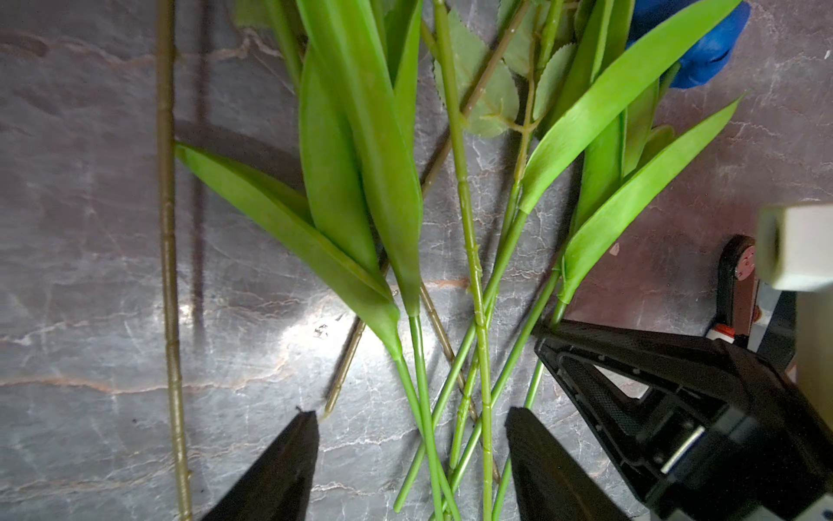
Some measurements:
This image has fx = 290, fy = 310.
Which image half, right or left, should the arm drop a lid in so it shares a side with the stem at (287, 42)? Left
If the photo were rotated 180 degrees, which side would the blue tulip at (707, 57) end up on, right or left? Left
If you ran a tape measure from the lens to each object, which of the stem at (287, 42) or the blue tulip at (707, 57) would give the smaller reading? The stem
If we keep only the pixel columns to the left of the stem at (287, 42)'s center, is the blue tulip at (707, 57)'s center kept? No
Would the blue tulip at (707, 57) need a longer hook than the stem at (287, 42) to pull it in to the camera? Yes
